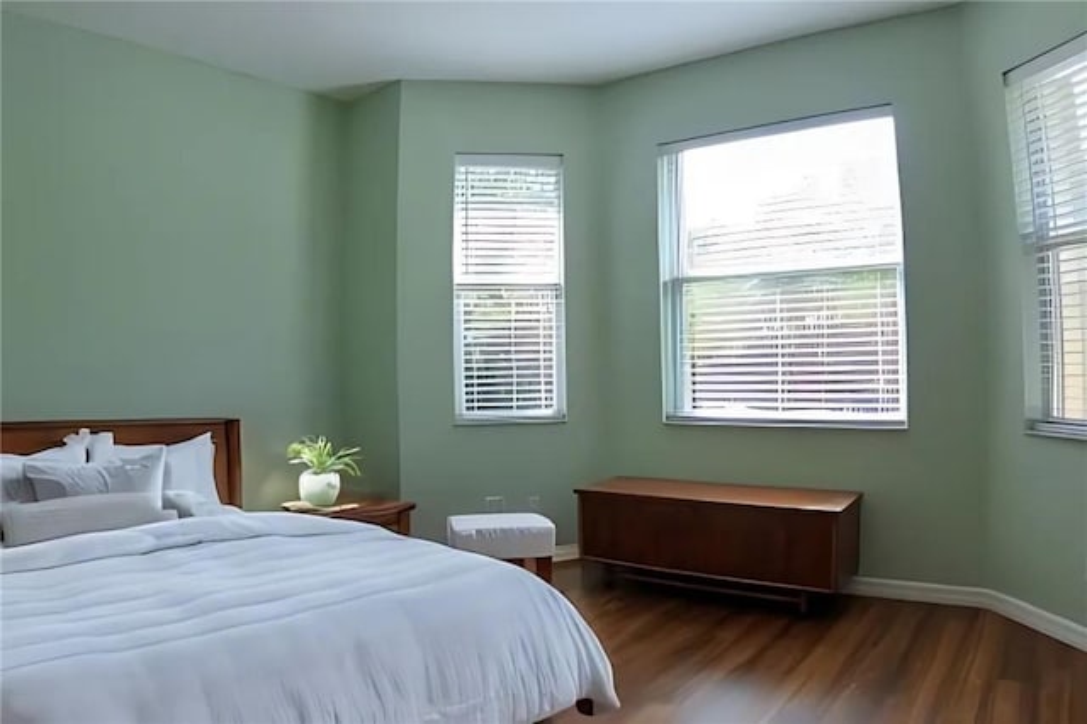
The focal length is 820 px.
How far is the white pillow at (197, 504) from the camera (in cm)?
343.9
